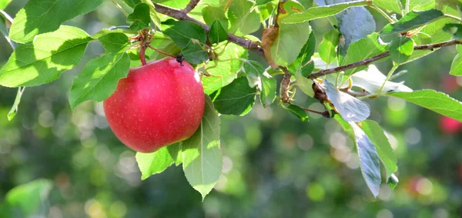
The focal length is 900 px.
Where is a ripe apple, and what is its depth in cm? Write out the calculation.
Pixel: (156, 105)
Edges: (113, 131), (199, 79)
Apparent span = sqrt((199 - 113)^2 + (131 - 79)^2) = 100 px
True span: about 7.6 cm
Distance = focal length * true span / apparent span = 900 * 7.6 / 100 = 68.4 cm
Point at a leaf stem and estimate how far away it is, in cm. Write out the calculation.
Pixel: (389, 76)
Edges: (378, 92), (396, 64)
Apparent span = sqrt((396 - 378)^2 + (92 - 64)^2) = 33 px
True span: about 2.6 cm
Distance = focal length * true span / apparent span = 900 * 2.6 / 33 = 70.9 cm
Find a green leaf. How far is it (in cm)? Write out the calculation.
Pixel: (203, 153)
Edges: (203, 198), (209, 98)
Apparent span = sqrt((209 - 203)^2 + (198 - 98)^2) = 100 px
True span: about 7.7 cm
Distance = focal length * true span / apparent span = 900 * 7.7 / 100 = 69.3 cm
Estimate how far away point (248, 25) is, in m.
0.68
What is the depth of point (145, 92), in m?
0.68
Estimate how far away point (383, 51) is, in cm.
69.5
